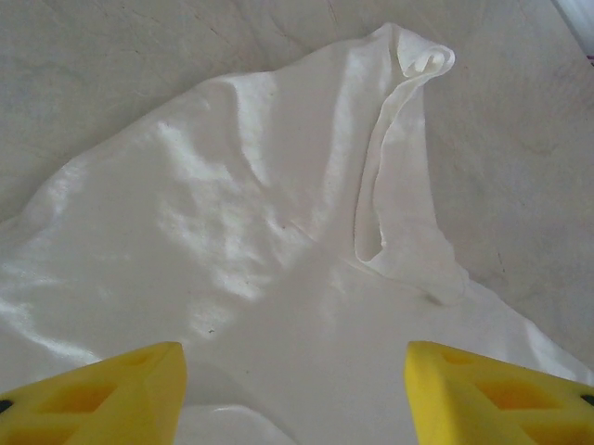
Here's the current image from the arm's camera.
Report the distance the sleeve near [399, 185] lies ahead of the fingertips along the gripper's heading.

~16.9 centimetres.

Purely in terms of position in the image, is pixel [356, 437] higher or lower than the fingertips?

Lower.

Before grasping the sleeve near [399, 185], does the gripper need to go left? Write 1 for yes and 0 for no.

0

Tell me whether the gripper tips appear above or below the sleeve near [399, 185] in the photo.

Below.

